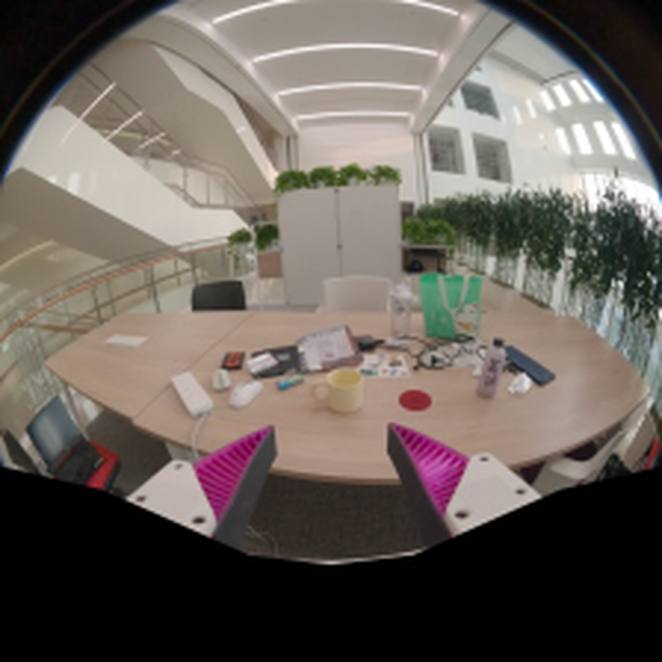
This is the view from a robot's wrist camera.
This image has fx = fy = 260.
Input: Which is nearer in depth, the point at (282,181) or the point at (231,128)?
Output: point at (282,181)
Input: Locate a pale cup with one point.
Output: (347,388)
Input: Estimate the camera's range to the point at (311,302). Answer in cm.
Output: 349.5
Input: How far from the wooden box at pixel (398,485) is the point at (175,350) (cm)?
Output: not in frame
